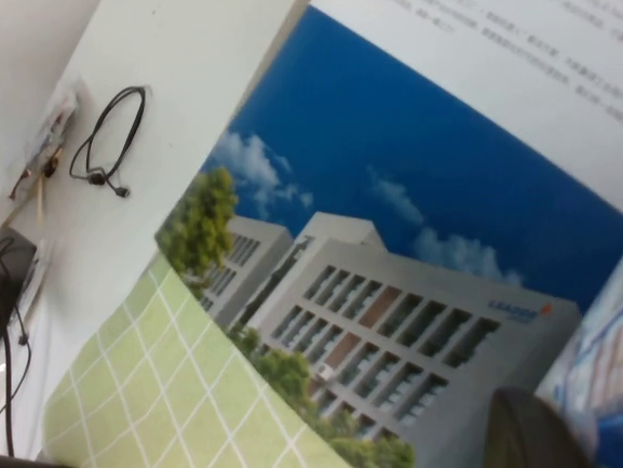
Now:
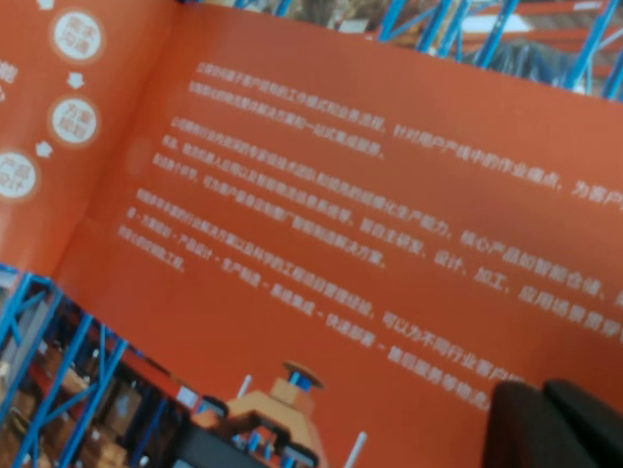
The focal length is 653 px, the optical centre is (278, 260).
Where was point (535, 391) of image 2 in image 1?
on the gripper
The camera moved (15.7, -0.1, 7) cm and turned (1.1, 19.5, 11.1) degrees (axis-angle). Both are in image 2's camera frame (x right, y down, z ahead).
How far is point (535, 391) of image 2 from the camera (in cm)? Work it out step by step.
Match in image 1: it moves with the camera, so can't triangulate
Depth ≈ 11.4 cm
